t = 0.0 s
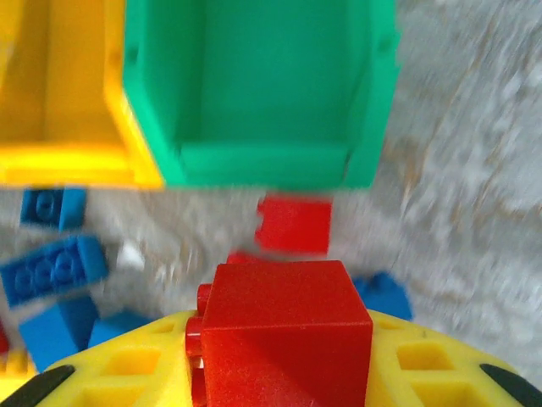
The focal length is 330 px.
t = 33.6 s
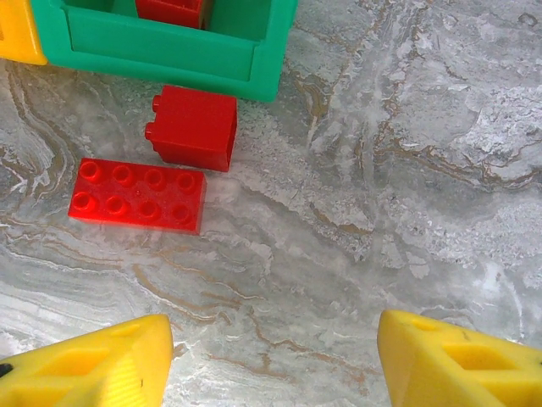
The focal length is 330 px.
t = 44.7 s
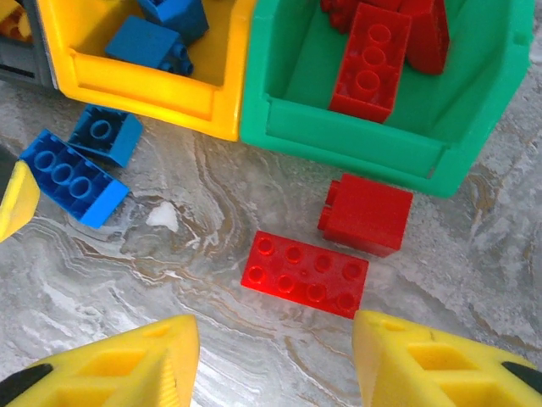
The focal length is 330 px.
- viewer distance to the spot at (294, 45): 210 millimeters
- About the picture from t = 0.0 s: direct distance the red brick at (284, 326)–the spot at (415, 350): 29 millimeters
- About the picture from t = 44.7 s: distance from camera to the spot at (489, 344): 178 millimeters
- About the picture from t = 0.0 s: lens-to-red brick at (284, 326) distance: 70 millimeters
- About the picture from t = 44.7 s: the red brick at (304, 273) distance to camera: 175 millimeters
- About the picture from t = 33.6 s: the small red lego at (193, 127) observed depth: 167 millimeters
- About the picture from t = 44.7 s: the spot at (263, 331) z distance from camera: 188 millimeters
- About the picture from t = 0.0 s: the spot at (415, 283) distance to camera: 206 millimeters
